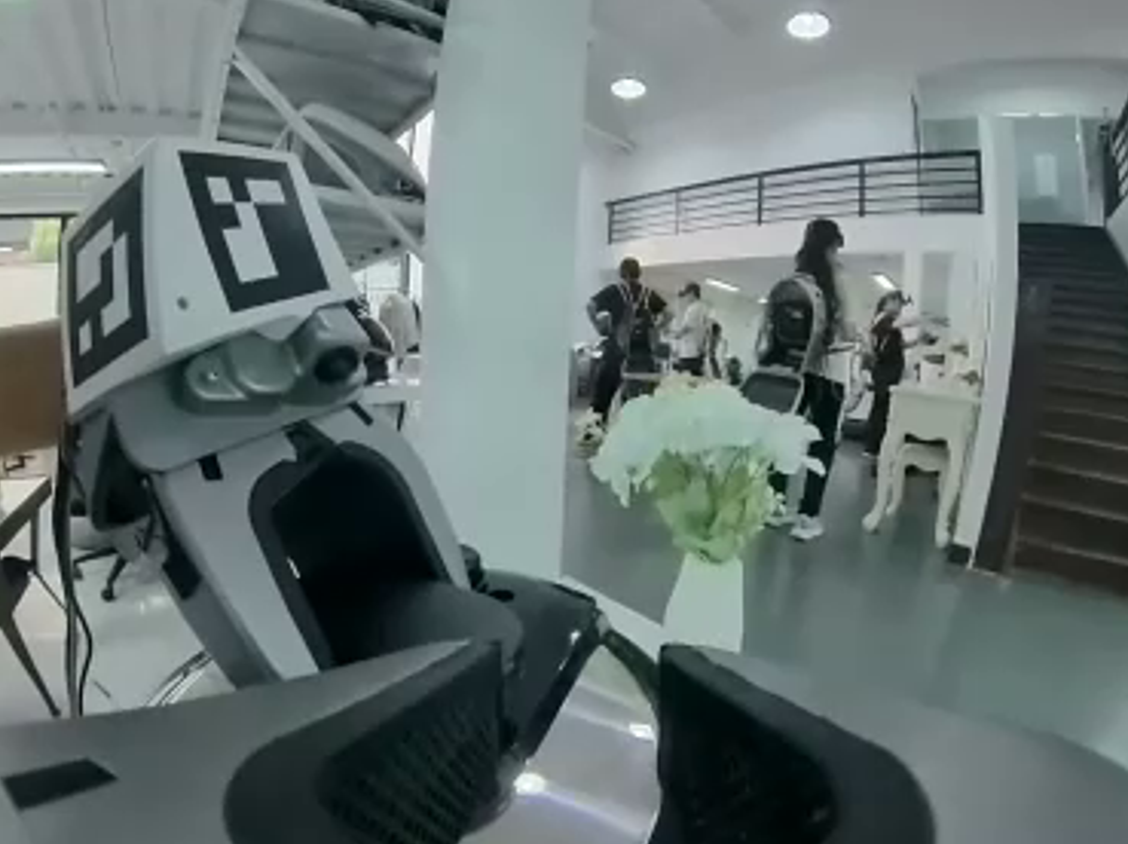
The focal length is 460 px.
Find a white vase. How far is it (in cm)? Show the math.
Location: (704, 597)
Edge pixels: (667, 603), (744, 603)
Span in the image = 744 - 667 = 77 px
Real span ~ 6.5 cm
Depth = focal length * real span / span in the image = 460 * 6.5 / 77 = 38.8 cm
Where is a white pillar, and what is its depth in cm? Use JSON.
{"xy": [505, 172], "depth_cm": 84.0}
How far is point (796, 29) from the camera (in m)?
4.437
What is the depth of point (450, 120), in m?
0.839
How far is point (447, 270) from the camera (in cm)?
86.8
